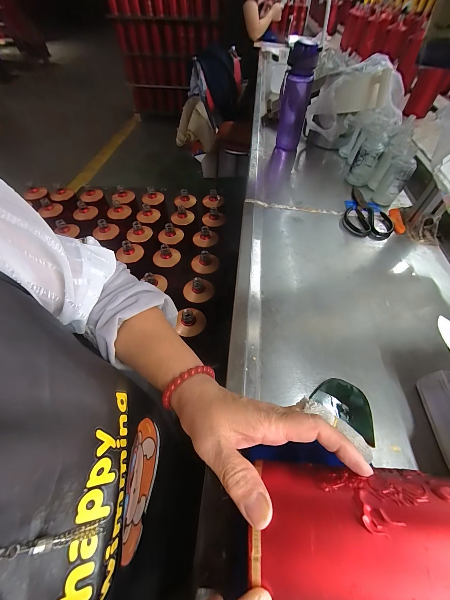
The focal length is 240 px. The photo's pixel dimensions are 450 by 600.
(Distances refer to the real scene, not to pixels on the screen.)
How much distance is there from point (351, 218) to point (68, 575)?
0.686 m

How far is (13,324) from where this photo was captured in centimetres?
15.8

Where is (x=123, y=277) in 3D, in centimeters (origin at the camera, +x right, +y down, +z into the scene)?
(-12.7, -2.8, 30.4)

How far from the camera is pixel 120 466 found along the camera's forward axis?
0.627ft

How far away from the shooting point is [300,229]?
632 millimetres

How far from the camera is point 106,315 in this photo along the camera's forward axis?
0.866 ft

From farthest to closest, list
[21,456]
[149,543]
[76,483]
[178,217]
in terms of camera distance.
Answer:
[178,217]
[149,543]
[76,483]
[21,456]

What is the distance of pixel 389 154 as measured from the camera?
0.606 m

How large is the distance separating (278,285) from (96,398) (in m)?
0.669

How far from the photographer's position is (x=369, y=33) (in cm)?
140.1

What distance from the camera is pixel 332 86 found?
62.1 cm

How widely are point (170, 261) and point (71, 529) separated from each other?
61.2cm

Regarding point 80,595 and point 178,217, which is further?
point 178,217

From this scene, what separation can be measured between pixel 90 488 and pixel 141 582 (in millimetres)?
181

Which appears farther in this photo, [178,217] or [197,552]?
[178,217]

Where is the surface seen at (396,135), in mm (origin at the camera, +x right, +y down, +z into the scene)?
(449, -430, 635)

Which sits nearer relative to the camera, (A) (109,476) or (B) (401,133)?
(A) (109,476)

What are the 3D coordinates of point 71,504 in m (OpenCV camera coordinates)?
(-0.098, 0.131, 0.155)

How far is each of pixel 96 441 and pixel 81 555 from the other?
6.3 centimetres

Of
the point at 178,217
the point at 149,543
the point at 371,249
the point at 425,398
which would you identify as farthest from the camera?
the point at 178,217

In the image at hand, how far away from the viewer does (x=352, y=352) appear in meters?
0.745

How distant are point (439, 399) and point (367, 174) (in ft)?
1.962

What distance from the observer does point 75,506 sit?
15.8 centimetres
